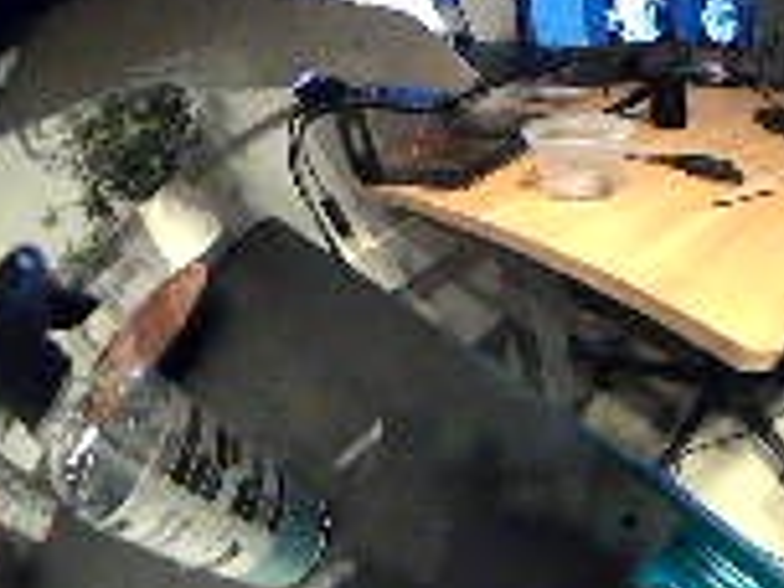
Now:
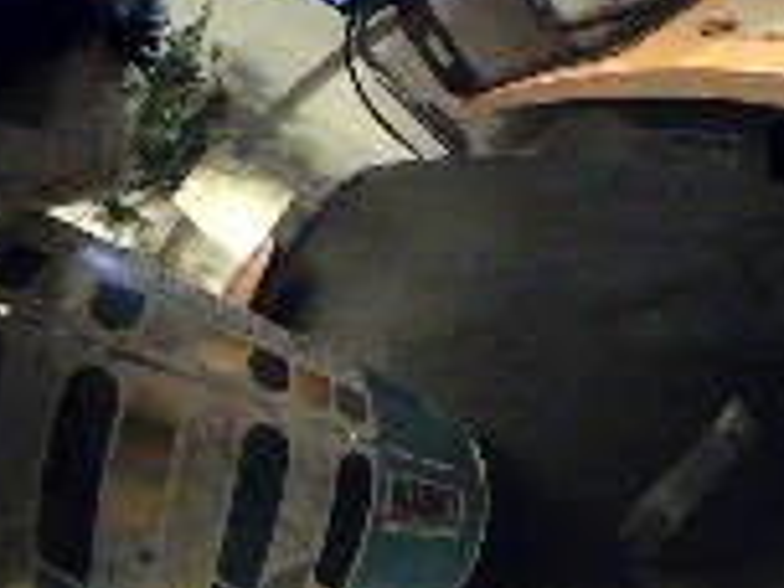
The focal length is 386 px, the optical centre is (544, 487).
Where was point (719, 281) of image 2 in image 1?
[396, 372]
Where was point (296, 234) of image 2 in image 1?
[221, 257]
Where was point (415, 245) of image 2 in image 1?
[292, 313]
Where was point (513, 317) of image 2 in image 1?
[322, 373]
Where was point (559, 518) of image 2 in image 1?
[314, 455]
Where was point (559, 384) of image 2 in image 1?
[328, 406]
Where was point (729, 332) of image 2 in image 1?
[389, 394]
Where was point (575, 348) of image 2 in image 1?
[338, 392]
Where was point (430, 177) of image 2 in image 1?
[314, 261]
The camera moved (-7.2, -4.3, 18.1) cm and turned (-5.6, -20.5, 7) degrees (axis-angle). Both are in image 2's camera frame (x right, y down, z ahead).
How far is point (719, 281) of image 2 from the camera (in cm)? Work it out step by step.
Same point in image 1: (396, 372)
Lens distortion: too large to triangulate
Estimated depth ≈ 9.9 cm
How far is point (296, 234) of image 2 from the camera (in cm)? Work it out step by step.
Same point in image 1: (221, 257)
Lens distortion: too large to triangulate
Estimated depth ≈ 36.9 cm
